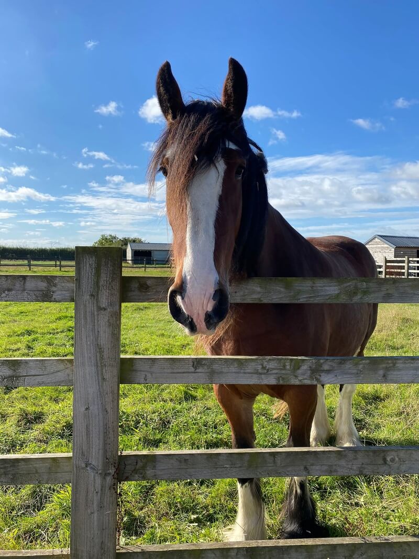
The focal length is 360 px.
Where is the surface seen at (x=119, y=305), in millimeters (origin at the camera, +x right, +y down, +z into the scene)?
(-441, 126, 1766)

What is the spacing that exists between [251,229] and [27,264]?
1345 inches

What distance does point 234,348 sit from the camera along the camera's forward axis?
2393mm

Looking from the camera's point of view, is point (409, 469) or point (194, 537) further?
point (194, 537)

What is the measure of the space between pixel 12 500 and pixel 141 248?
5964cm

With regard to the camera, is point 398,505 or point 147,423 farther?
point 147,423

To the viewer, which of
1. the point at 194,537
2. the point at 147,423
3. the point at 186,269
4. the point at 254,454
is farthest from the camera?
the point at 147,423

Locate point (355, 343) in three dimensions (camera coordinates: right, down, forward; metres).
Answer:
(1.53, 0.67, 3.76)

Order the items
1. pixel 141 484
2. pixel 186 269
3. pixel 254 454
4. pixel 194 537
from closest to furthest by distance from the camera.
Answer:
1. pixel 186 269
2. pixel 254 454
3. pixel 194 537
4. pixel 141 484

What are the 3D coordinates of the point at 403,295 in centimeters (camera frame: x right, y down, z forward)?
(108, 9, 200)

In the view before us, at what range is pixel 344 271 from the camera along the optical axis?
3820 mm

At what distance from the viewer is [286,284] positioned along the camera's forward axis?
6.18 feet

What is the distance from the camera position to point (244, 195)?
2.16m

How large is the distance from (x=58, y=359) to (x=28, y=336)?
749 centimetres

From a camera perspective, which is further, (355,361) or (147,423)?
(147,423)

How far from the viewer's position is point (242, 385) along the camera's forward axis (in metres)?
2.53

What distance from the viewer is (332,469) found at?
78.0 inches

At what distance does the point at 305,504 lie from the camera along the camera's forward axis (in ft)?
8.70

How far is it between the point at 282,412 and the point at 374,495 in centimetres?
129

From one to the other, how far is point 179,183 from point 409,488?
122 inches

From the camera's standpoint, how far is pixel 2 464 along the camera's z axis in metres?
1.78

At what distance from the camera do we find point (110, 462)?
1.76 meters

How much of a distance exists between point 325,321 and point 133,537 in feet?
6.77
